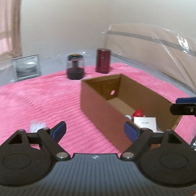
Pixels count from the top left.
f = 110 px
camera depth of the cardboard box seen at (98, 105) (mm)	341
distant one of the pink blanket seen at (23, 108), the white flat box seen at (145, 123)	pink blanket
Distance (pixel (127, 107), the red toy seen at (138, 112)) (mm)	93
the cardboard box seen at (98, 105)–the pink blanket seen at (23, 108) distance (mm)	360
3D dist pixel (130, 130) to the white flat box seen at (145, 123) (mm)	295
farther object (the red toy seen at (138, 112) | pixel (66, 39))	pixel (66, 39)
